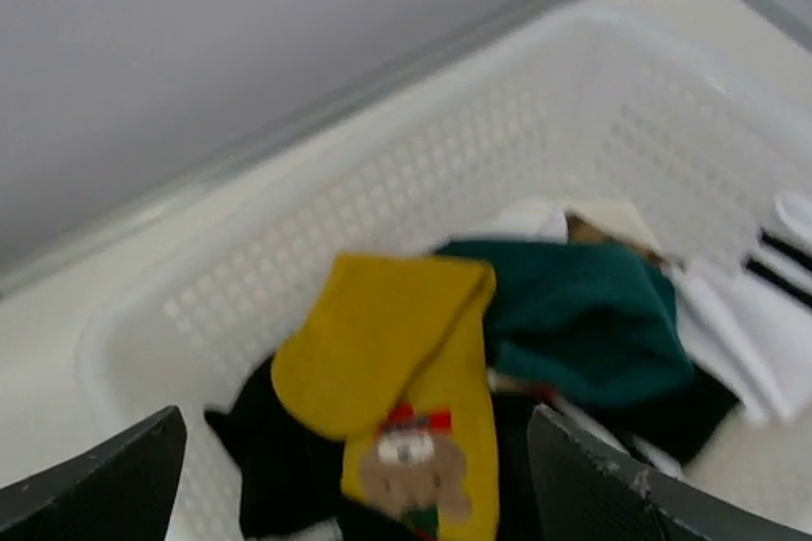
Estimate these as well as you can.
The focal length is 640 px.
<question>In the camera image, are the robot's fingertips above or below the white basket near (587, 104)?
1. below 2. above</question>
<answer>1.</answer>
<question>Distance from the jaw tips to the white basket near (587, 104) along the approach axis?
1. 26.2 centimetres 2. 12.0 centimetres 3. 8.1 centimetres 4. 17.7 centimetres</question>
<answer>1.</answer>
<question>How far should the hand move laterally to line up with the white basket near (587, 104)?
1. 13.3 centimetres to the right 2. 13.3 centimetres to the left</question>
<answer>1.</answer>
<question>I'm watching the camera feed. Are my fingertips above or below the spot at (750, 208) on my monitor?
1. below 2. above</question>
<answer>1.</answer>
